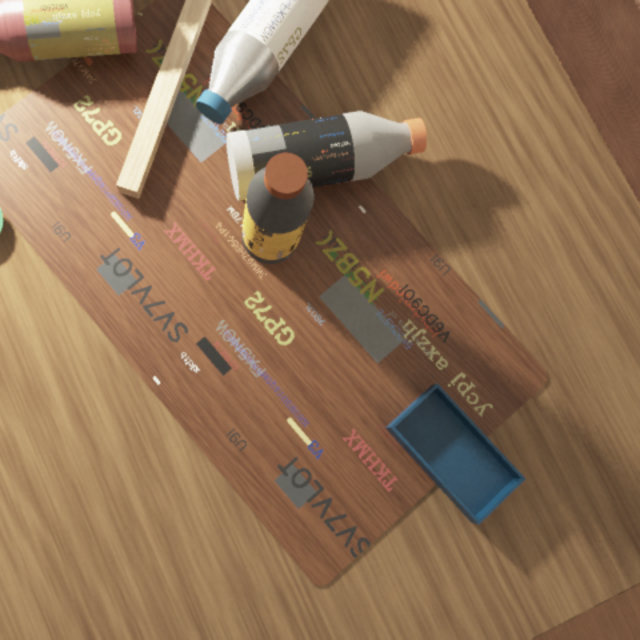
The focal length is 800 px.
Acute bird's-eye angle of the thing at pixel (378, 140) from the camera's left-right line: 12°
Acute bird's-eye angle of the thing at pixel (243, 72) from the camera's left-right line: 58°
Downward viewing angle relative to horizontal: 77°
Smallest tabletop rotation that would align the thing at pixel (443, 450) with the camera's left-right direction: 47°
